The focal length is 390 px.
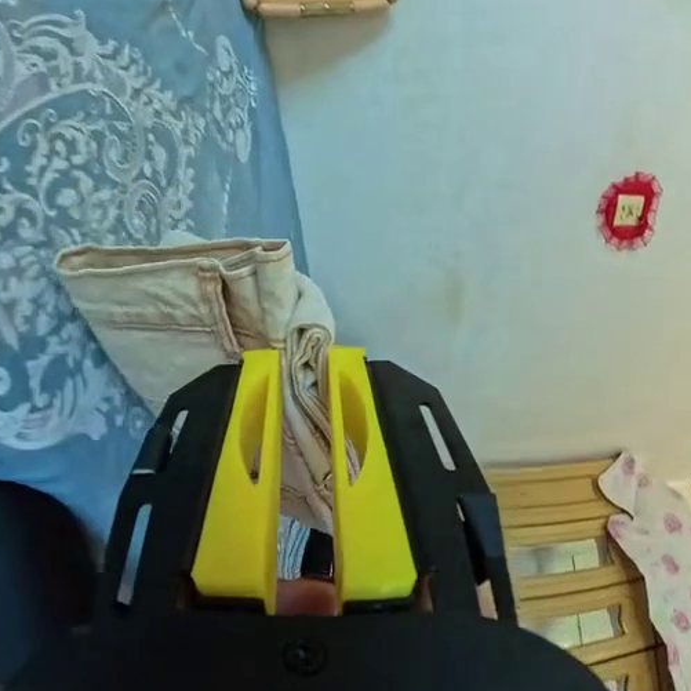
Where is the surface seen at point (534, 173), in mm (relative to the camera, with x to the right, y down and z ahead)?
(763, -689, 1383)

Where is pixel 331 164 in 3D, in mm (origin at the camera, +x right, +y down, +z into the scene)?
(-44, -703, 1425)

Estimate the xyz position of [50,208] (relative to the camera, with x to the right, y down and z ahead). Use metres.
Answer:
(-0.313, -0.153, 0.328)

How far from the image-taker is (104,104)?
399 mm

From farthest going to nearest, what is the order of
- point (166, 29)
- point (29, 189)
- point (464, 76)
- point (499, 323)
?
point (499, 323), point (464, 76), point (166, 29), point (29, 189)

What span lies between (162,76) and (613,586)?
3508 mm

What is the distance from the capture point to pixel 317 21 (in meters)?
1.071

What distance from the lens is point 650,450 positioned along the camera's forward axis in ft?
8.519

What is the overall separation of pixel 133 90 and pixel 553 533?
10.544ft

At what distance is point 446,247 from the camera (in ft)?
5.371

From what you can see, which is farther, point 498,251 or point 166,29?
point 498,251

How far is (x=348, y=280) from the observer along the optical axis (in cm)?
176.6

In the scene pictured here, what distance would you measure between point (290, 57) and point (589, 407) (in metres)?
2.540

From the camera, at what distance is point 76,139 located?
0.356 m

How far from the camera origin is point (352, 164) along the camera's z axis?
4.669ft

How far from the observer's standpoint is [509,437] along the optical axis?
2.508 metres

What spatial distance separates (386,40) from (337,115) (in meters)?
0.330

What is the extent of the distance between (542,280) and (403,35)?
1.200 m

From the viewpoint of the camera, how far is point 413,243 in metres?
1.632

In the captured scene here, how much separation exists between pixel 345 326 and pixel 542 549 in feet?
7.234

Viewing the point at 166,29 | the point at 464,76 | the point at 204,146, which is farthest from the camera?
the point at 464,76

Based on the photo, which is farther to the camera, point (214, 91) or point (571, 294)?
point (571, 294)

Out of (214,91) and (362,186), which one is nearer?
(214,91)
